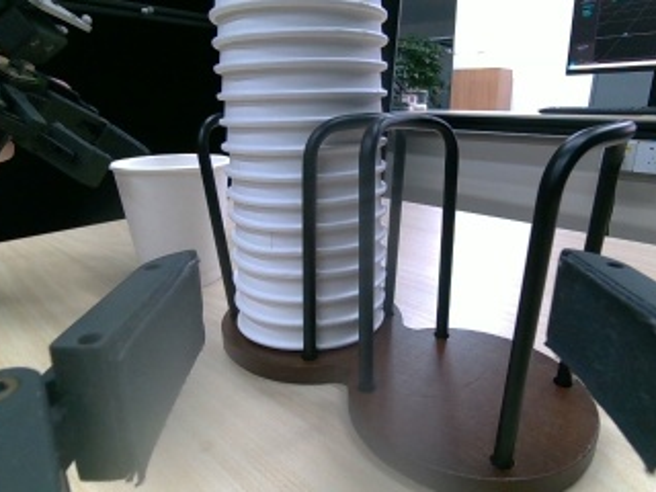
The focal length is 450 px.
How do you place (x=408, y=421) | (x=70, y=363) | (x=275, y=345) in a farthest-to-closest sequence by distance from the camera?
(x=275, y=345), (x=408, y=421), (x=70, y=363)

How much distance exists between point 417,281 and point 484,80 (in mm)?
4643

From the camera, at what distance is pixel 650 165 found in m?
1.21

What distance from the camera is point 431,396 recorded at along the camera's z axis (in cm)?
19.4

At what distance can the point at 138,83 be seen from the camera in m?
0.75

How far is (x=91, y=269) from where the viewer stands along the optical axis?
388 millimetres

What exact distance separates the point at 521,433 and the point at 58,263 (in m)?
0.40

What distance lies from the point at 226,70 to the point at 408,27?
582.2cm

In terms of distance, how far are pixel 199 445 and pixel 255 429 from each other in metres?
0.02

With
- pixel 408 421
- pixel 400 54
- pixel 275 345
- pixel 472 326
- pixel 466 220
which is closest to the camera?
pixel 408 421

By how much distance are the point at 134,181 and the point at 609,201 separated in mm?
282

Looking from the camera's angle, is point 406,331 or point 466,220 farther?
point 466,220

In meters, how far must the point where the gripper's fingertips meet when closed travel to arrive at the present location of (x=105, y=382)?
0.07

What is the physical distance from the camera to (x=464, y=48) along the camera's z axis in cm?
484.0

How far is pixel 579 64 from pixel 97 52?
5.378 feet

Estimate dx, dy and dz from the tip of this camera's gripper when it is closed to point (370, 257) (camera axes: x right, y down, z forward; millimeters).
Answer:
(6, -2, 71)

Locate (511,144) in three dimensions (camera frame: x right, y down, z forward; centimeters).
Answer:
(62.4, -34.5, 149.6)

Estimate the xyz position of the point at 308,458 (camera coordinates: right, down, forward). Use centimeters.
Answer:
(-0.8, 8.5, 17.7)

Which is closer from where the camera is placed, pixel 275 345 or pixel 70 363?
pixel 70 363

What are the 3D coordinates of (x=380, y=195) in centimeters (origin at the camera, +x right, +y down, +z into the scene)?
(2.6, -2.4, 21.7)

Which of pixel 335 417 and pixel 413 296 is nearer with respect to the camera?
pixel 335 417

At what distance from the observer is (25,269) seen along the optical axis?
1.288ft

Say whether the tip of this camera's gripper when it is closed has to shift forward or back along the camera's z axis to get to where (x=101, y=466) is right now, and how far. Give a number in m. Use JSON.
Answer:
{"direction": "back", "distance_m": 0.043}

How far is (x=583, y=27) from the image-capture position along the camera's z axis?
5.244 ft

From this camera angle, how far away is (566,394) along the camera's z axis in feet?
0.63

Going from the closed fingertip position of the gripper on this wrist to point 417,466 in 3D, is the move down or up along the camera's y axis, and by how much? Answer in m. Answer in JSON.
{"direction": "down", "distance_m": 0.074}

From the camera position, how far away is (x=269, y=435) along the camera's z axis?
0.621 ft
